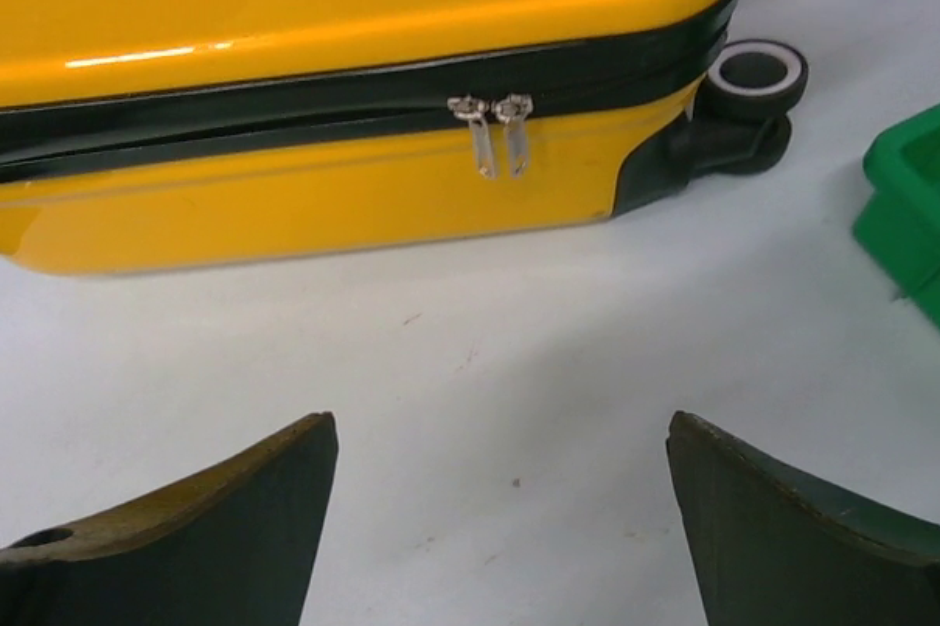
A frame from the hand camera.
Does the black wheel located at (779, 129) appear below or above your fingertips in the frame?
above
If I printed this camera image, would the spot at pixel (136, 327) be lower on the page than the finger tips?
no
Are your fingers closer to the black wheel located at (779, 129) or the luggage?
the luggage
